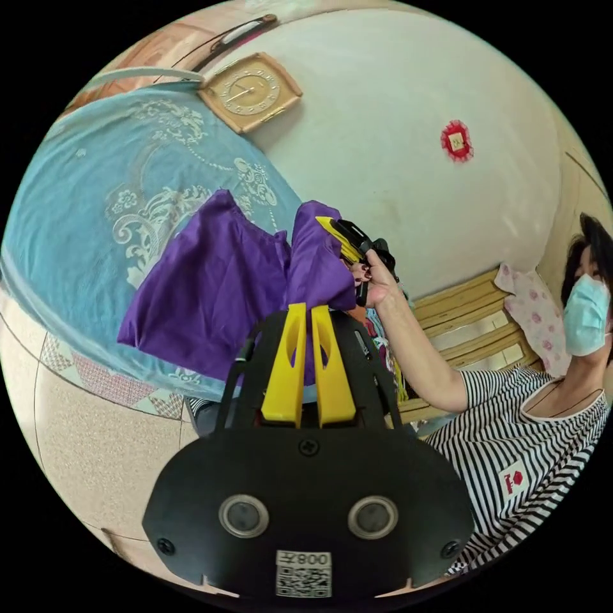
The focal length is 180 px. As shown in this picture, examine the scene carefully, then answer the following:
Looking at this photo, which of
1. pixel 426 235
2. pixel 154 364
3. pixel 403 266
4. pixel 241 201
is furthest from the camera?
pixel 403 266

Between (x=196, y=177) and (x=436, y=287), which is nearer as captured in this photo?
(x=196, y=177)

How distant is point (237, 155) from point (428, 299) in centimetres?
207.4

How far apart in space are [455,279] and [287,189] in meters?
1.908

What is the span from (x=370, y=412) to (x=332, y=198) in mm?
1166

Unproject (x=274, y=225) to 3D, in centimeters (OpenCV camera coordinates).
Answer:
(-12.2, -30.3, 59.2)

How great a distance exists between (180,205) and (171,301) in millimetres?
217

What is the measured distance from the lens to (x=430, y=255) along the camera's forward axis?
4.334 ft

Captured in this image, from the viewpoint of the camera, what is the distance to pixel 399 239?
120.5cm

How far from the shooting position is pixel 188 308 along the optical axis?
232 millimetres

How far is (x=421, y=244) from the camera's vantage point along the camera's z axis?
4.037 ft

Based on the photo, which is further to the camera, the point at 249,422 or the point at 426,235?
the point at 426,235

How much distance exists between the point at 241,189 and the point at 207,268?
0.378 m

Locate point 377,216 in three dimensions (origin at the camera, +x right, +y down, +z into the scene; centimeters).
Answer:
(46.3, -63.2, 106.1)

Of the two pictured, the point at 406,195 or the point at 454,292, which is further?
the point at 454,292

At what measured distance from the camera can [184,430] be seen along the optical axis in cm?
53.3

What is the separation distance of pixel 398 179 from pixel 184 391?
138.2 centimetres

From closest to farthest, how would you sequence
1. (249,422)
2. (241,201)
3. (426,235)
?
(249,422) → (241,201) → (426,235)

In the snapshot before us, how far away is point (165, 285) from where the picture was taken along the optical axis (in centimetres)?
20.1

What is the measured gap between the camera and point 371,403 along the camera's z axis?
6.4 centimetres

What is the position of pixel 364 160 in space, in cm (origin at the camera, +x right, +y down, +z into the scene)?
(31.4, -82.9, 75.8)

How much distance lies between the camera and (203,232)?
10.87 inches

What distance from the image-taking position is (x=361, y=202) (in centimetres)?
98.1
